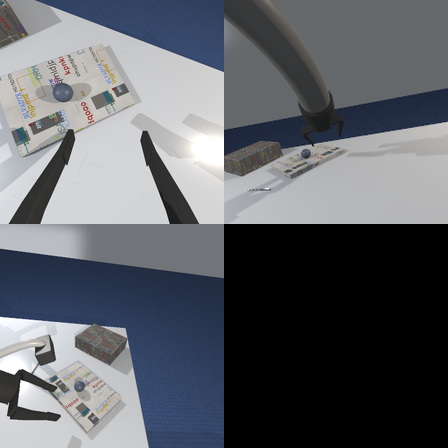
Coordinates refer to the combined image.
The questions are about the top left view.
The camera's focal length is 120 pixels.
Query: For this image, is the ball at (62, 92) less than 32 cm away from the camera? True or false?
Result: True.
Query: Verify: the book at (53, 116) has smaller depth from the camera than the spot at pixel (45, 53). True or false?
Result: True.
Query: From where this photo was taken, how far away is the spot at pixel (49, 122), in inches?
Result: 7.2
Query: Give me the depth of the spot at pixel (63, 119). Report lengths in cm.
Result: 18.8
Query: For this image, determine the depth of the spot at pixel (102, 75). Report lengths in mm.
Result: 214
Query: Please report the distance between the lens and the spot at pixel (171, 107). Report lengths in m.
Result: 0.230
